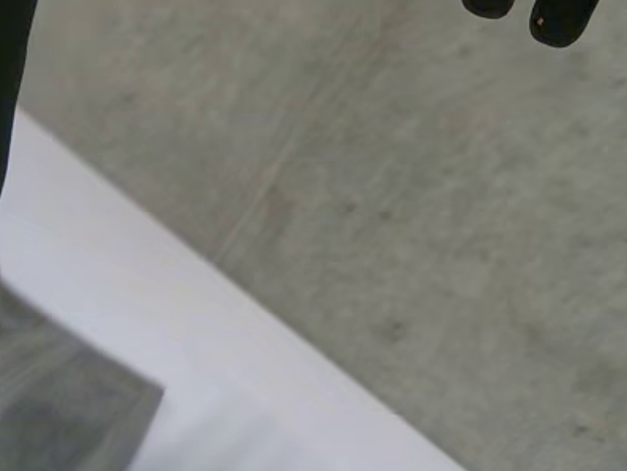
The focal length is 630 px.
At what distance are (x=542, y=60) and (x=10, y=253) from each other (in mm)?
528

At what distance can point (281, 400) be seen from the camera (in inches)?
23.20

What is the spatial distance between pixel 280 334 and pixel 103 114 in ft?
1.16

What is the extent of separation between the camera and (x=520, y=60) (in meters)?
0.60

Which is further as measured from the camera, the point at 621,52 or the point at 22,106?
the point at 22,106

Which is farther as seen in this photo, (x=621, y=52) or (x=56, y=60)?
(x=56, y=60)

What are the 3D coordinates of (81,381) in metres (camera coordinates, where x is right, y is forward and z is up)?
(-0.135, 0.367, -0.085)

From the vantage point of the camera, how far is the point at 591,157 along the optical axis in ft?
1.95

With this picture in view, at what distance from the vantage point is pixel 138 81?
74.7 cm

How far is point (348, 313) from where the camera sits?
0.69 m

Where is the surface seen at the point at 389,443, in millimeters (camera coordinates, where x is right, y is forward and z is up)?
(74, 631, -203)

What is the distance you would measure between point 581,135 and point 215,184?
397 mm

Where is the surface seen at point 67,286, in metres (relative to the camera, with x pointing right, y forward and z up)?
(-0.218, 0.550, -0.045)

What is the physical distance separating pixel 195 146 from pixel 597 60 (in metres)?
0.44

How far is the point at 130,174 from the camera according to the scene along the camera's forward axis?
762mm

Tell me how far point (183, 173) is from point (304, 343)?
244 mm

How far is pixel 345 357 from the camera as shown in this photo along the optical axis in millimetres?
696

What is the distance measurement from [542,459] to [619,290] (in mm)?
186

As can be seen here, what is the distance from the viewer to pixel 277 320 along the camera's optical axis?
2.324 feet

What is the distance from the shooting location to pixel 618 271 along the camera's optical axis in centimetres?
59.9
